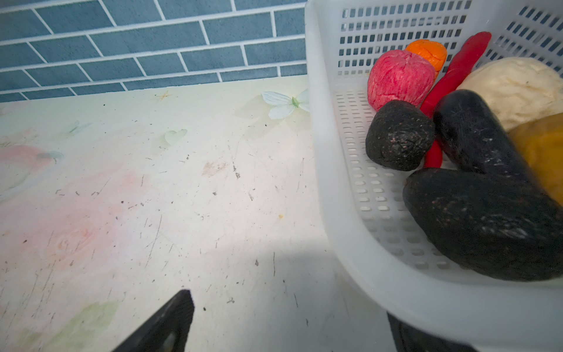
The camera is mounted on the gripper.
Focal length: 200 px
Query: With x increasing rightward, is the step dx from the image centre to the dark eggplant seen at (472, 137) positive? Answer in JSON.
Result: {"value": "yes"}
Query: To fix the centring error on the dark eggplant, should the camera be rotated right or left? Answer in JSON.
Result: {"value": "right"}
